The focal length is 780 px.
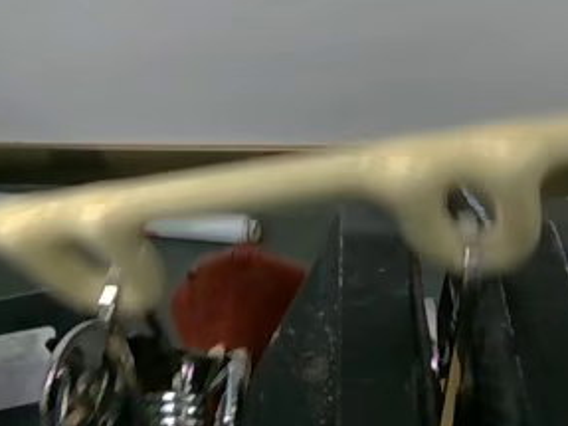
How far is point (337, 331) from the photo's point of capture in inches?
2.78

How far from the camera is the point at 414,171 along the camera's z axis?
0.074 metres

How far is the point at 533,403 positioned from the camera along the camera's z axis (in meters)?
0.064

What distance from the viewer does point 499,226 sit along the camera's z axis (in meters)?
0.072

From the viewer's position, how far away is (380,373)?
0.067 metres

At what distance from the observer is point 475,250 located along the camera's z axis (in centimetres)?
7.4

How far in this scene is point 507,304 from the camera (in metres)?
0.071

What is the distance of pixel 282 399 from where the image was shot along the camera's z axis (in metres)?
0.067
